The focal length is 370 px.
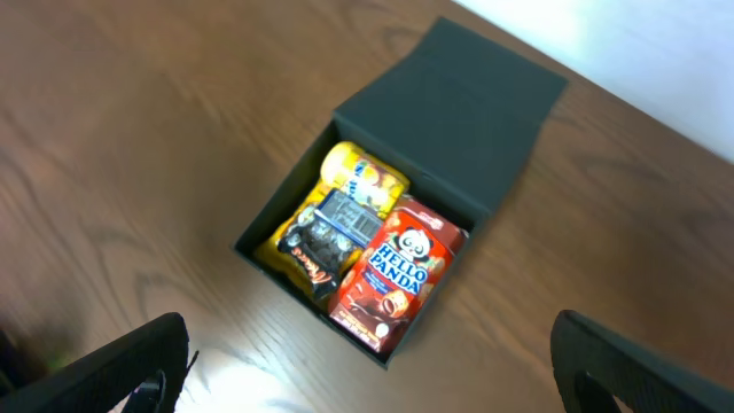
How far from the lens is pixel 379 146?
402 mm

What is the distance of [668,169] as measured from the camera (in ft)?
1.471

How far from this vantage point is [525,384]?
0.399 m

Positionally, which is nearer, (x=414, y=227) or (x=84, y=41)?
(x=414, y=227)

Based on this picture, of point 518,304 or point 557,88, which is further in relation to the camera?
point 557,88

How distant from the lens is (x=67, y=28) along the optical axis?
0.583 m

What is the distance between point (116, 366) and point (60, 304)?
1.727 ft

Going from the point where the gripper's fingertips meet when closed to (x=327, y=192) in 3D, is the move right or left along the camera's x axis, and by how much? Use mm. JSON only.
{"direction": "left", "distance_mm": 42}

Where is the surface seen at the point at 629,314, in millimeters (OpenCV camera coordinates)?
(295, 122, 409)

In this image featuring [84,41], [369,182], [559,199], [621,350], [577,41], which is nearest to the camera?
[621,350]

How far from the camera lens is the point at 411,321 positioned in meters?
0.361

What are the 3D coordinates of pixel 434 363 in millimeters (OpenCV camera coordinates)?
(78, 176, 412)

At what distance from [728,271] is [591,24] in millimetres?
327

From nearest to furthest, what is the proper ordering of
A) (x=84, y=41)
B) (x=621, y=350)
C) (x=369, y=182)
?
(x=621, y=350), (x=369, y=182), (x=84, y=41)

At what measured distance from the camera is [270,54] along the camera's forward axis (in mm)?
538

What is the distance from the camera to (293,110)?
1.674 ft

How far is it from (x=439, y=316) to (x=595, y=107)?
335 mm

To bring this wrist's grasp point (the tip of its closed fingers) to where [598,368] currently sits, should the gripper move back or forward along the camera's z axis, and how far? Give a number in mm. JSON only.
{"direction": "back", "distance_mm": 19}

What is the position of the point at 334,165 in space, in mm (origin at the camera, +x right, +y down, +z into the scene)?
(-33, -44, 417)

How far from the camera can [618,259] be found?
0.425m

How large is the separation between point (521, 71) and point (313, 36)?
29.6 cm

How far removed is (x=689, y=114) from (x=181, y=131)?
66.2 cm

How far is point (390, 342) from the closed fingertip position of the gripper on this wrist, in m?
0.277

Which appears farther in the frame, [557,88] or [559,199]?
[557,88]

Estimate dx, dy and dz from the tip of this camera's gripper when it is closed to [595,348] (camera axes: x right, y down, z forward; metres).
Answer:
(0.049, -0.005, -0.018)

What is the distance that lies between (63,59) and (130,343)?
27.20 inches

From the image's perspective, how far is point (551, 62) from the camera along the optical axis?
0.500 metres
